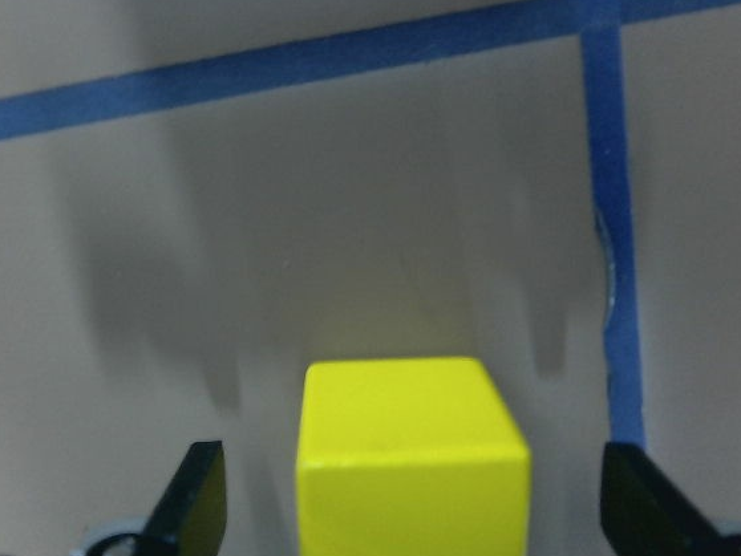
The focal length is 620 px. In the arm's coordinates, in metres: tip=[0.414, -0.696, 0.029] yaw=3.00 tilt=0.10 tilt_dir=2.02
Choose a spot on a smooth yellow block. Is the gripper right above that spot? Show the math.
Smooth yellow block: at (414, 469)
Spot straight below the gripper: (401, 406)
Offset right in the image ~ 0.000 m
Offset up in the image ~ -0.003 m
Image right, in the arm's axes = (cos(yaw), sin(yaw)) = (cos(3.00), sin(3.00)) = (-0.990, 0.141)
Image up, in the arm's axes = (-sin(yaw), cos(yaw)) = (-0.141, -0.990)
Move = offset right * image right + offset up * image up = 0.000 * (-0.990, 0.141) + (-0.003) * (-0.141, -0.990) = (0.000, 0.003) m
Goal = tip + move = (0.414, -0.696) + (0.000, 0.003) = (0.414, -0.693) m
Length of the move = sqrt(0.000**2 + 0.003**2) = 0.003 m
Lined up (within 0.02 m)? 0.003 < 0.02, so yes
